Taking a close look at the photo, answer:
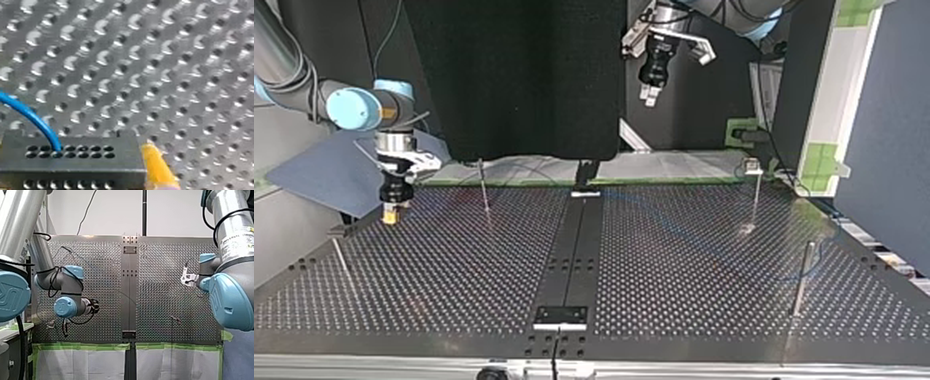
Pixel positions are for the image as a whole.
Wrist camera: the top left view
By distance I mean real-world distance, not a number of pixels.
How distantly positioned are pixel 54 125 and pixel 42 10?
0.079 meters

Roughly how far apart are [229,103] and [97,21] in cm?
11.2

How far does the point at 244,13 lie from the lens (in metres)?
0.262

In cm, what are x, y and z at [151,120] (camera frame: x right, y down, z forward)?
(1.7, 1.7, 28.8)

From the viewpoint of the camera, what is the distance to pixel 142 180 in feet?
0.417

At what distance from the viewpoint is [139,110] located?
0.281m

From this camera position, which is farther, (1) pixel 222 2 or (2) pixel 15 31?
(1) pixel 222 2

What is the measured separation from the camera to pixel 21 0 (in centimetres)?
22.2

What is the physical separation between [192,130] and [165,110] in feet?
0.094

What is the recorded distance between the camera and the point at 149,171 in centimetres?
13.5

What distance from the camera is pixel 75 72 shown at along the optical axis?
253 mm

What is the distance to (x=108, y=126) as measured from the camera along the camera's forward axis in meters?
0.281

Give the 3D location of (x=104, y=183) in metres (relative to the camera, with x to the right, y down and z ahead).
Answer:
(-0.007, 0.027, 0.127)

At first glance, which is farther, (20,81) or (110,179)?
(20,81)

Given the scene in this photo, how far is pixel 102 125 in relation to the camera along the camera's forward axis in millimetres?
279

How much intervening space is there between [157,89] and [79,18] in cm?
7.3
